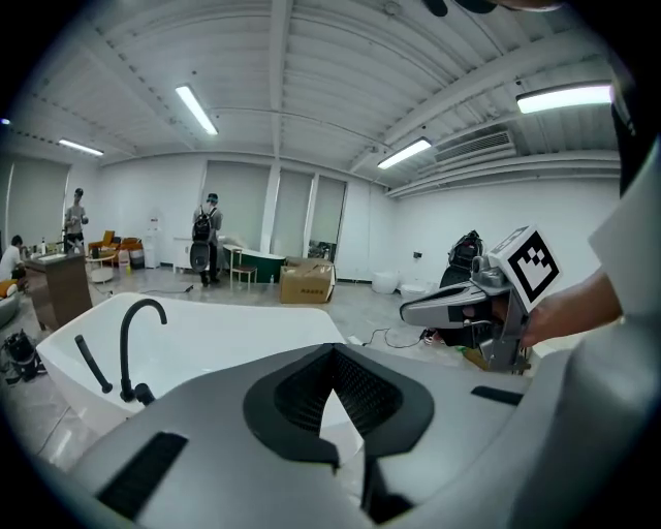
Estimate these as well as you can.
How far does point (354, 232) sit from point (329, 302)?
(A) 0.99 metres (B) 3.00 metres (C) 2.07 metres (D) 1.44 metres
(C)

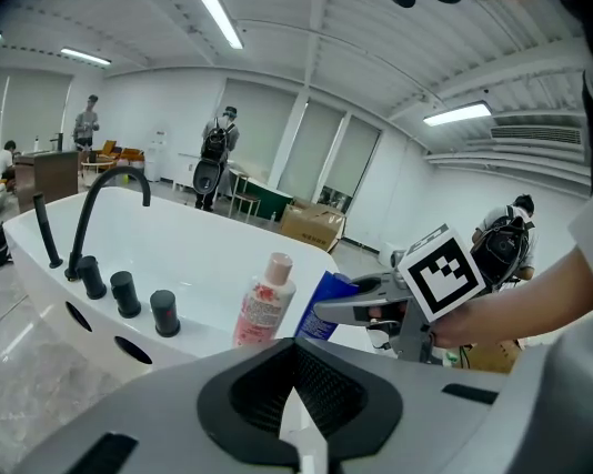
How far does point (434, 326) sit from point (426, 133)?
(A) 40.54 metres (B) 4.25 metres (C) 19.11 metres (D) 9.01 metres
(B)

